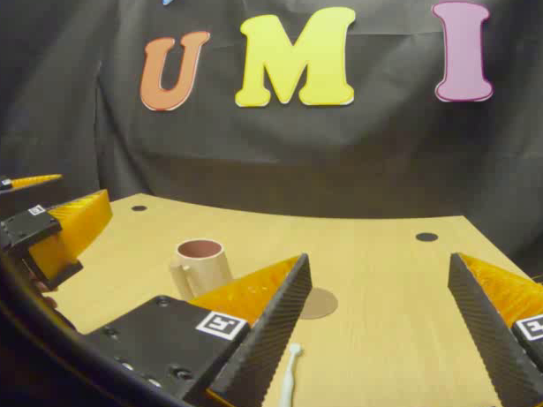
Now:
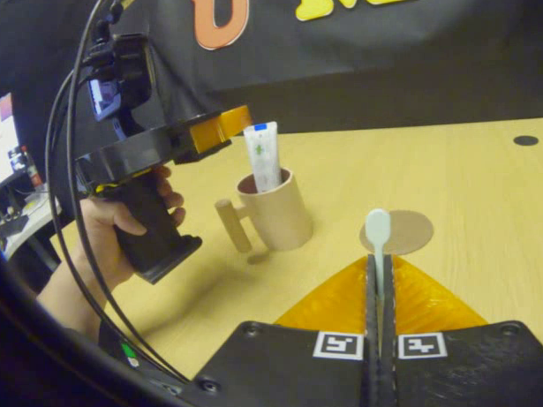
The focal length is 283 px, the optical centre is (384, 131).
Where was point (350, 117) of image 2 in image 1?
[271, 203]
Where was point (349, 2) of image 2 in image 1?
[284, 97]
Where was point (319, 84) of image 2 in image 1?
[245, 168]
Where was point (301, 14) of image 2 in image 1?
[240, 99]
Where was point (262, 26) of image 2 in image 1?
[203, 100]
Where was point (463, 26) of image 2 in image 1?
[380, 134]
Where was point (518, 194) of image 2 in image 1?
[410, 286]
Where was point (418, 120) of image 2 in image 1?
[331, 212]
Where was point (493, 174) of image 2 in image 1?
[391, 268]
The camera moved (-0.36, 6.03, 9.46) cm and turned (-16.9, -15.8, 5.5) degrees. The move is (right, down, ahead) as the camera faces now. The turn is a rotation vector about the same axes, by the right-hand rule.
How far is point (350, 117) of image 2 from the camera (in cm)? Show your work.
Same point in image 1: (271, 203)
Lens distortion: too large to triangulate
Depth by eye ≈ 79.4 cm
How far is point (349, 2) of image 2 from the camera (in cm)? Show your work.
Same point in image 1: (284, 97)
Lens distortion: too large to triangulate
Depth by eye ≈ 68.0 cm
